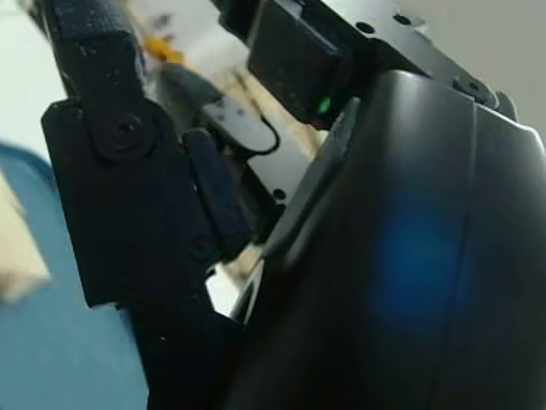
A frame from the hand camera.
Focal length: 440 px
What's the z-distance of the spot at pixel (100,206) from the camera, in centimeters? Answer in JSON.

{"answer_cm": 7}

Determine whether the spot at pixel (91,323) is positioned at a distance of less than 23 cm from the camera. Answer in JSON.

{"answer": false}

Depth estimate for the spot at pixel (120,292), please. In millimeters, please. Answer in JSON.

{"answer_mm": 70}

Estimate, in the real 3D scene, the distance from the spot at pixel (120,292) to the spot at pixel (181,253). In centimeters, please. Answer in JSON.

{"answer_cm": 1}

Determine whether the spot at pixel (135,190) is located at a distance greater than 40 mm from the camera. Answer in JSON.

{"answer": true}

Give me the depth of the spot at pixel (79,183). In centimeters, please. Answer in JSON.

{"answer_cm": 7}

